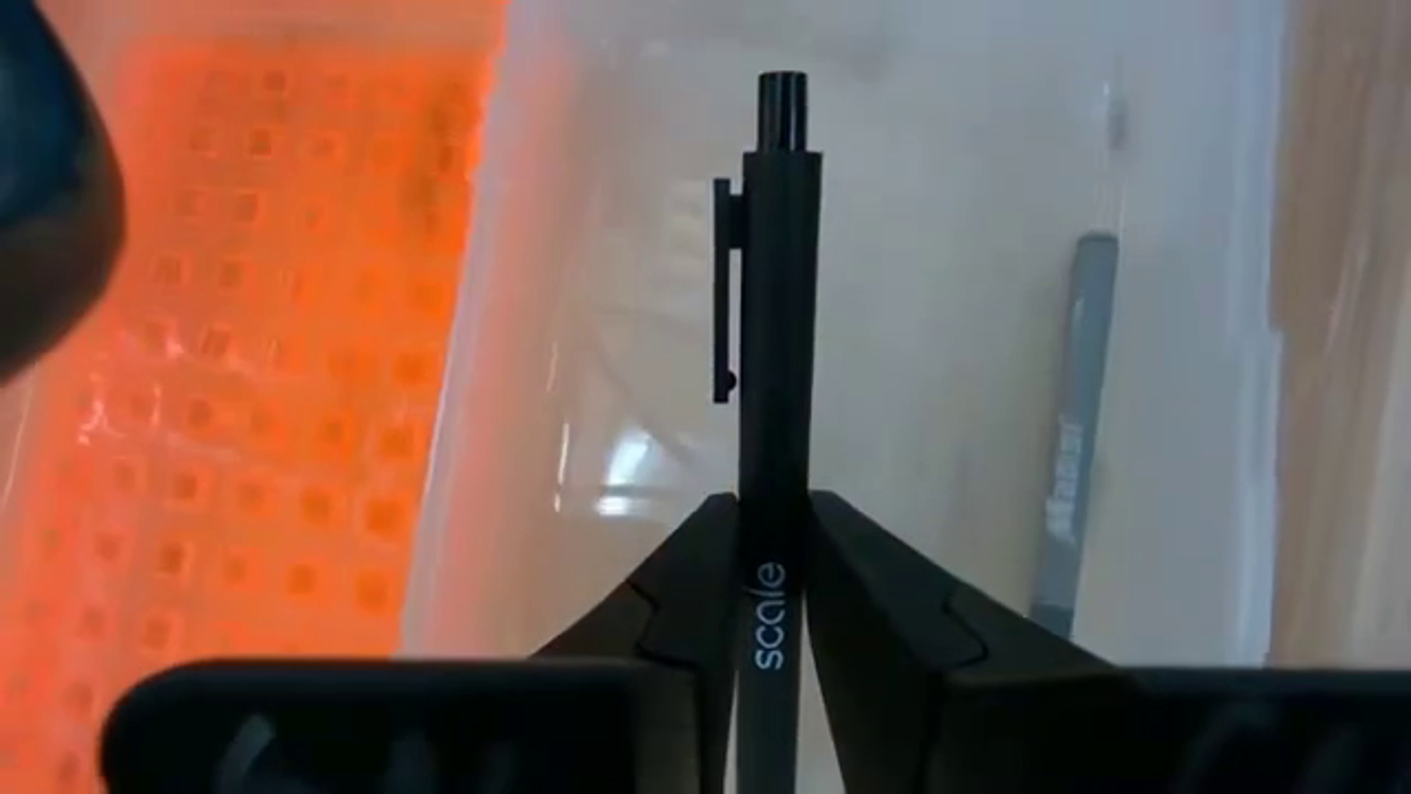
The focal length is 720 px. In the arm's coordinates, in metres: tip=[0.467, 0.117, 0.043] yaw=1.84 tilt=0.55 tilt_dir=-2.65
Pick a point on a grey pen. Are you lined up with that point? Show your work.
Grey pen: at (1074, 420)
Going straight down, the gripper lands at: (776, 530)
Error right in the picture ≈ 0.062 m
Error up in the picture ≈ 0.024 m
Picture right, in the arm's axes = (cos(yaw), sin(yaw)) = (cos(1.84), sin(1.84)) = (-0.266, 0.964)
Picture up, in the arm's axes = (-sin(yaw), cos(yaw)) = (-0.964, -0.266)
Move = error right × picture right + error up × picture up = 0.062 × (-0.266, 0.964) + 0.024 × (-0.964, -0.266) = (-0.040, 0.053) m
Goal = tip + move = (0.467, 0.117) + (-0.040, 0.053) = (0.427, 0.170) m
Length of the move = √((-0.040)² + 0.053²) = 0.066 m
Lined up (within 0.02 m)? 0.066 ≥ 0.02, so no
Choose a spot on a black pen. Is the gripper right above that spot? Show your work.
Black pen: at (772, 331)
Going straight down, the gripper lands at: (776, 530)
Error right in the picture ≈ 0.002 m
Error up in the picture ≈ 0.024 m
Picture right, in the arm's axes = (cos(yaw), sin(yaw)) = (cos(1.84), sin(1.84)) = (-0.266, 0.964)
Picture up, in the arm's axes = (-sin(yaw), cos(yaw)) = (-0.964, -0.266)
Move = error right × picture right + error up × picture up = 0.002 × (-0.266, 0.964) + 0.024 × (-0.964, -0.266) = (-0.024, -0.004) m
Goal = tip + move = (0.467, 0.117) + (-0.024, -0.004) = (0.443, 0.113) m
Length of the move = √((-0.024)² + (-0.004)²) = 0.024 m
Lined up (within 0.02 m)? 0.024 ≥ 0.02, so no
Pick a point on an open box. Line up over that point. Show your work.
Open box: at (927, 331)
Going straight down, the gripper lands at: (776, 530)
Error right in the picture ≈ 0.032 m
Error up in the picture ≈ 0.044 m
Picture right, in the arm's axes = (cos(yaw), sin(yaw)) = (cos(1.84), sin(1.84)) = (-0.266, 0.964)
Picture up, in the arm's axes = (-sin(yaw), cos(yaw)) = (-0.964, -0.266)
Move = error right × picture right + error up × picture up = 0.032 × (-0.266, 0.964) + 0.044 × (-0.964, -0.266) = (-0.051, 0.019) m
Goal = tip + move = (0.467, 0.117) + (-0.051, 0.019) = (0.416, 0.136) m
Length of the move = √((-0.051)² + 0.019²) = 0.054 m
Lined up already (within 0.02 m)? 0.054 ≥ 0.02, so no
